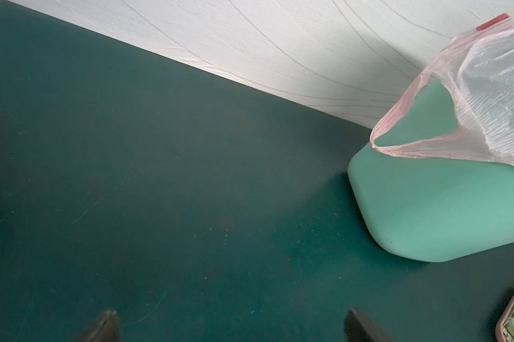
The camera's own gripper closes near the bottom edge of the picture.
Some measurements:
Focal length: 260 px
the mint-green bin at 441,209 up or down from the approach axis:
Down.
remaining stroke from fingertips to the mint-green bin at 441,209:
20.1 centimeters.
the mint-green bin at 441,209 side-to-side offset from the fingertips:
Right by 25.4 centimeters.
